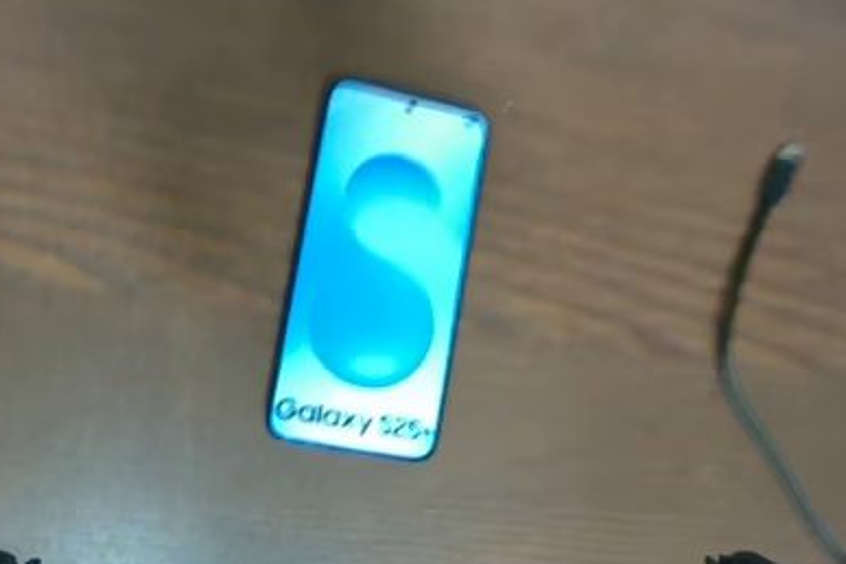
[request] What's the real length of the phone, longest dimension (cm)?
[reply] 15.6
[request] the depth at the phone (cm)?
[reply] 30.3
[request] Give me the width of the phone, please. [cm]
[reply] 7.3
